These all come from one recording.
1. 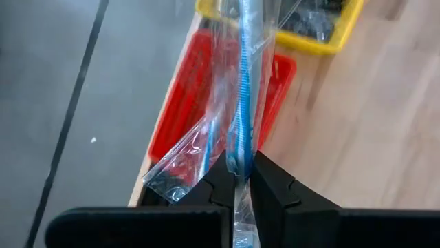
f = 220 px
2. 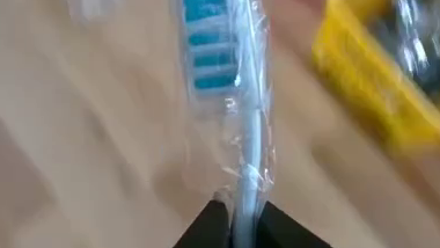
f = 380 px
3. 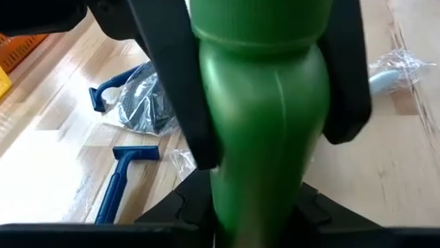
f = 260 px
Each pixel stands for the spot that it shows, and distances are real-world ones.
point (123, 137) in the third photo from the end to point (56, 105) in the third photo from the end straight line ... 68 cm
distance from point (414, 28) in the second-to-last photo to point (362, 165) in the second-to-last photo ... 11 cm
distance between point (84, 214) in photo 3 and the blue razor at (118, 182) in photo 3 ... 4 cm
